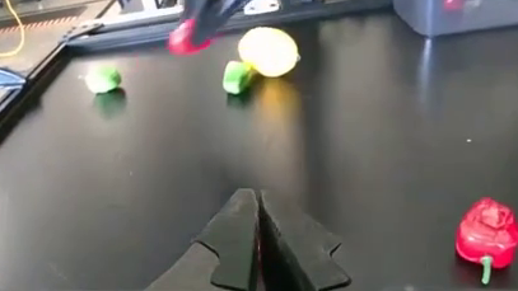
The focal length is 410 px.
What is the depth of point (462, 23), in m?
0.454
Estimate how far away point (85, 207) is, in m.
0.319
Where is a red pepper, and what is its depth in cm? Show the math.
Location: (488, 242)
Opposite edges: (464, 257), (513, 216)
Size in the image = sqrt((513 - 464)**2 + (257 - 216)**2) = 64 px
Real size ~ 3.4 cm
Distance = focal length * real size / size in the image = 410 * 3.4 / 64 = 21.8 cm
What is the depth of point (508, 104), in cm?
33.5
